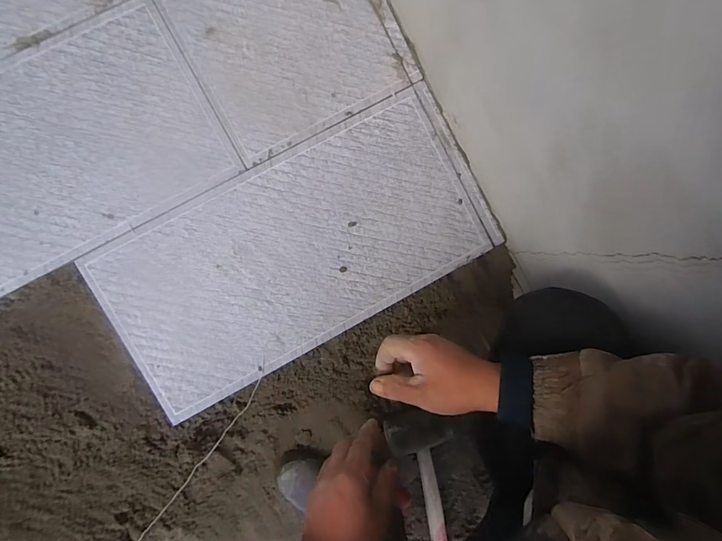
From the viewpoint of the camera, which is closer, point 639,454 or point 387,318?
point 639,454

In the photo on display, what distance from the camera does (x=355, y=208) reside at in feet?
2.167

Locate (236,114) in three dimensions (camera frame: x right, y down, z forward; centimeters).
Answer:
(-19.5, -24.5, 63.1)

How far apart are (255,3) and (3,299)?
1.965 feet

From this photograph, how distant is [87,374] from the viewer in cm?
64.6

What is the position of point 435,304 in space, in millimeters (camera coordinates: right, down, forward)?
(129, 58, 698)

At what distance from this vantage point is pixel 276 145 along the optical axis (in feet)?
2.096

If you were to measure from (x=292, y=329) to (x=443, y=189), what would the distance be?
34.1cm

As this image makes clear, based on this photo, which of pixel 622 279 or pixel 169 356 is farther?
pixel 169 356

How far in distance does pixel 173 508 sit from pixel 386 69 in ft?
2.858

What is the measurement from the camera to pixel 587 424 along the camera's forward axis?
35.3cm

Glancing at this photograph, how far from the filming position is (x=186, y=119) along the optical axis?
0.625 meters

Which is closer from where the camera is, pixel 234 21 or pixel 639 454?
pixel 639 454

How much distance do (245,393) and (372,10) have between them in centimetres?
65.1

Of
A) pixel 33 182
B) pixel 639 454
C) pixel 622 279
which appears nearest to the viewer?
pixel 639 454

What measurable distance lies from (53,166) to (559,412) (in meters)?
0.746

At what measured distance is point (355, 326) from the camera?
67.2 centimetres

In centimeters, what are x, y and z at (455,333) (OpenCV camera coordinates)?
(17.1, 11.4, 73.4)

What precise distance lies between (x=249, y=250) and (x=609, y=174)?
1.618 feet

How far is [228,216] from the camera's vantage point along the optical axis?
639 millimetres

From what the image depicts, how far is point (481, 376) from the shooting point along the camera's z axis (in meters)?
0.397

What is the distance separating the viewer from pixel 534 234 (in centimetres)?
59.9

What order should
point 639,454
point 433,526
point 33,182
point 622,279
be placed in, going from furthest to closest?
point 433,526, point 33,182, point 622,279, point 639,454
